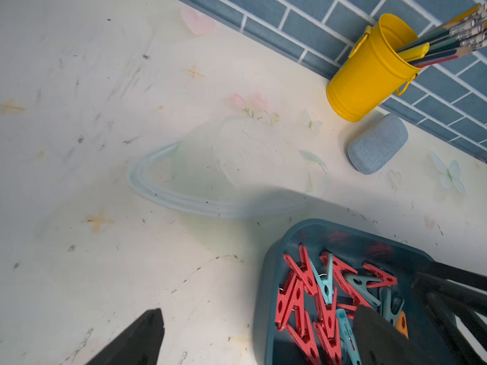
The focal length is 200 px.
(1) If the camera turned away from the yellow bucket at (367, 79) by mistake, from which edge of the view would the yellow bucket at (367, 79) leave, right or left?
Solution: right
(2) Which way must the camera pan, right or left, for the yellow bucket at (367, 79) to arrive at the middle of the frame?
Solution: right
